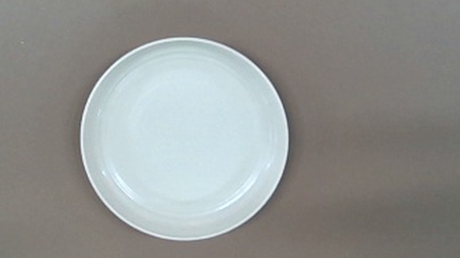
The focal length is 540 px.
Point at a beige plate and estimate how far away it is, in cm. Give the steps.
Pixel: (186, 138)
Endpoints: (80, 139), (289, 139)
Span in pixels = 289 - 80 = 209 px
Actual span ≈ 20.0 cm
Distance = focal length × actual span / span in pixels = 540 × 20.0 / 209 = 51.7 cm
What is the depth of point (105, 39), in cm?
52.0
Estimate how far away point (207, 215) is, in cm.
54.9
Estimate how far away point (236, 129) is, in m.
0.533
